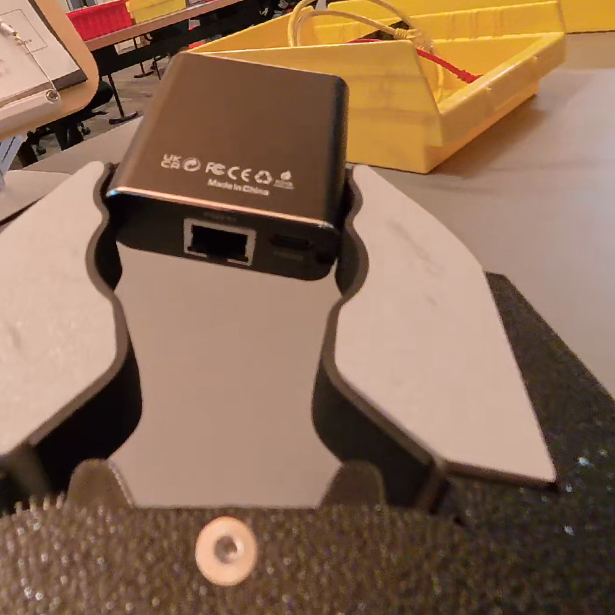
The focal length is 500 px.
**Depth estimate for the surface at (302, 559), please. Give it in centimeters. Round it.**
Depth: 5cm.

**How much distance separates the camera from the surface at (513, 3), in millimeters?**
I'd estimate 439mm.

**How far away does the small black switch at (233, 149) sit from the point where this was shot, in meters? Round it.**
Around 0.11m.

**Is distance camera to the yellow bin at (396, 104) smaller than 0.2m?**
no

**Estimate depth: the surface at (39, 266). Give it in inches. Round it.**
3in.

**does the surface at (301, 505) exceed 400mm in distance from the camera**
no

